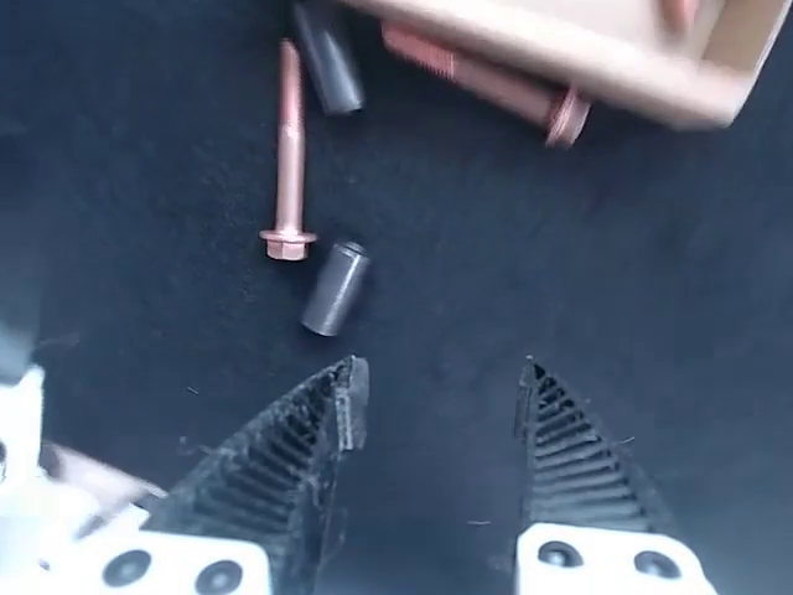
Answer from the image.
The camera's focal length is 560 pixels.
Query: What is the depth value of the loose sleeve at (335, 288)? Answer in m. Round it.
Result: 0.22 meters.
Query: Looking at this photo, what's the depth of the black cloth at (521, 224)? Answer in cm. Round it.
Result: 22 centimeters.
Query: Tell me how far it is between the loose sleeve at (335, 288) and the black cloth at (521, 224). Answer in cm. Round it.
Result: 8 centimeters.
